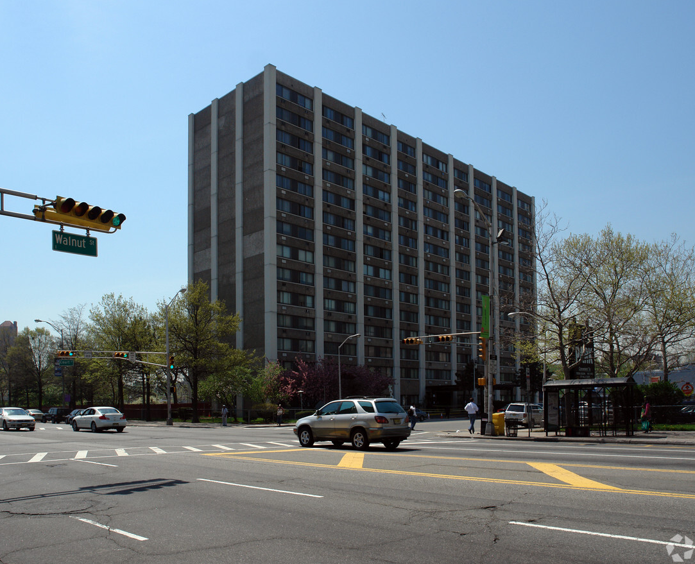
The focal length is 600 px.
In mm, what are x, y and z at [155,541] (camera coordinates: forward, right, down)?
(7486, -2387, 3223)

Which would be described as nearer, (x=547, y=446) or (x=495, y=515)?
(x=495, y=515)

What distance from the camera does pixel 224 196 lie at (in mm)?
68652

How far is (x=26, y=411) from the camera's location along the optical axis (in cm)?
4368

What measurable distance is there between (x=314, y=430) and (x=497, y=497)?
486 inches

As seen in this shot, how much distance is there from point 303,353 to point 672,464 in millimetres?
49765

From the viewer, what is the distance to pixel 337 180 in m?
70.4

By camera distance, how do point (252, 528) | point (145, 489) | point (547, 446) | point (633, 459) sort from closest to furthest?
1. point (252, 528)
2. point (145, 489)
3. point (633, 459)
4. point (547, 446)

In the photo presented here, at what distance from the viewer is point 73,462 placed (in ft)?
59.1

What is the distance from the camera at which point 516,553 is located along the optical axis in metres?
6.58

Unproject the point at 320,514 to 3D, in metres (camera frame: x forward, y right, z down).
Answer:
(8.91, -0.40, 3.43)

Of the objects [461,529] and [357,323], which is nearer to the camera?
[461,529]

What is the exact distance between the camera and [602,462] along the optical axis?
50.9ft

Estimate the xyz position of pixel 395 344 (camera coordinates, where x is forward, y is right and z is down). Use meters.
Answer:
(75.18, 6.00, 7.84)

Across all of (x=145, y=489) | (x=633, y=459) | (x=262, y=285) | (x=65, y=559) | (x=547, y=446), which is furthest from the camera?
(x=262, y=285)

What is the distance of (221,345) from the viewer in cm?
5619

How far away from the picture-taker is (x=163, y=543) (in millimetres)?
7342

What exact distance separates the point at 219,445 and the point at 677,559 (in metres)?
21.0

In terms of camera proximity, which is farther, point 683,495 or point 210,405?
point 210,405

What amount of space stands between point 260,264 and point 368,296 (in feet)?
51.5

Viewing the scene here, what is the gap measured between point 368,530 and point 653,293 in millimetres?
35564

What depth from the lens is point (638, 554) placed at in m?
6.44

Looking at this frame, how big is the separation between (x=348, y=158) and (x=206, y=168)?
17.1 m
